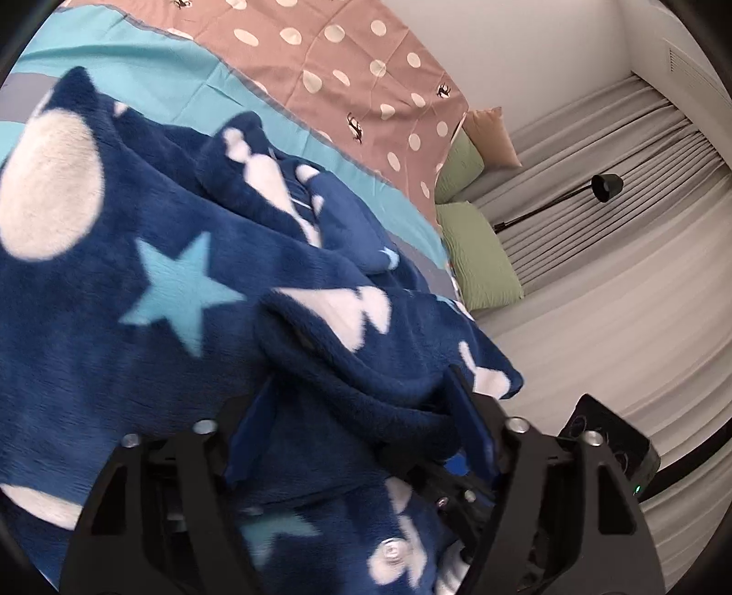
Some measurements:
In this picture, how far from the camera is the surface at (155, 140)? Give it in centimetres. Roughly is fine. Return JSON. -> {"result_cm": 11}
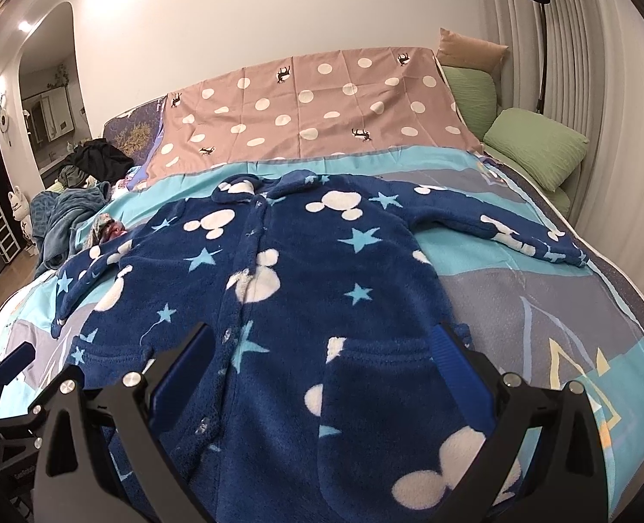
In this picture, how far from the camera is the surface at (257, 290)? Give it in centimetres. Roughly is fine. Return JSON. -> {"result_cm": 26}
